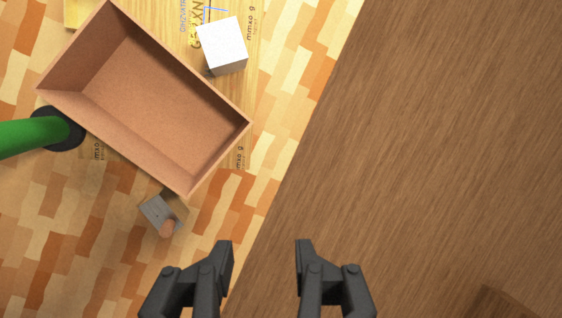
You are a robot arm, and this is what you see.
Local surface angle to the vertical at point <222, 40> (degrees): 90
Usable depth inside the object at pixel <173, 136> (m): 0.12
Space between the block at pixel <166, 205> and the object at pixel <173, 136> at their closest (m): 0.04
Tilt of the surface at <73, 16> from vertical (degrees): 0
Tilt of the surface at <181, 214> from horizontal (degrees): 90
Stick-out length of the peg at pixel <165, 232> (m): 0.03
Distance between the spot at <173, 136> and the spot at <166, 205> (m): 0.14
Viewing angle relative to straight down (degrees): 15
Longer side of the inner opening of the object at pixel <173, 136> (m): 0.27
